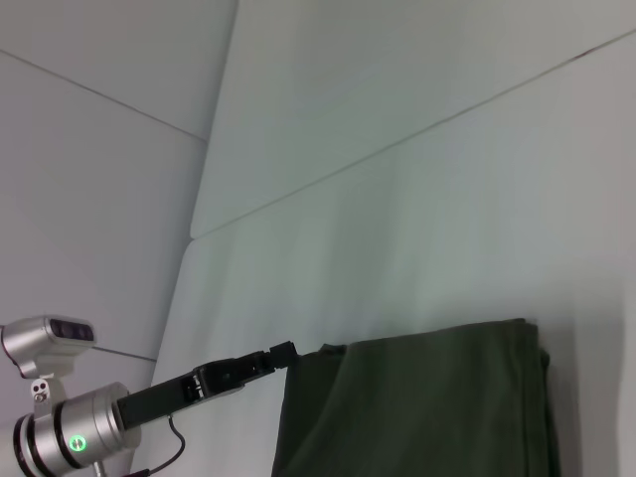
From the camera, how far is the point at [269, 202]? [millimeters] 782
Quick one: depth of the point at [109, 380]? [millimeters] 947
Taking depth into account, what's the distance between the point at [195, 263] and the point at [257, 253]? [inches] 9.0
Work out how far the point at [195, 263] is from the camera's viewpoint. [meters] 0.960
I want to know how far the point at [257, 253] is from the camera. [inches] 30.2
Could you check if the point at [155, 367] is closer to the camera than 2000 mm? Yes.
